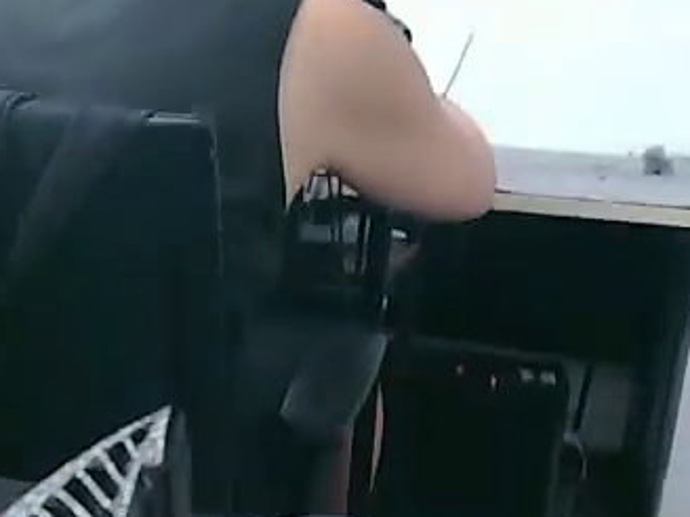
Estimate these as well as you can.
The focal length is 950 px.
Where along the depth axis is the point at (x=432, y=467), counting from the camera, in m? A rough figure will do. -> 1.54 meters
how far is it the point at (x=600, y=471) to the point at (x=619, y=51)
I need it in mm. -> 710 millimeters
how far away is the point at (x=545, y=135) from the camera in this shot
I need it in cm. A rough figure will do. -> 167 centimeters
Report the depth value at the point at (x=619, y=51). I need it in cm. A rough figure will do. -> 161 centimeters
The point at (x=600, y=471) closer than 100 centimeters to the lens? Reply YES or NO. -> NO
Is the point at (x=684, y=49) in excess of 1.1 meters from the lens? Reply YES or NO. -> YES
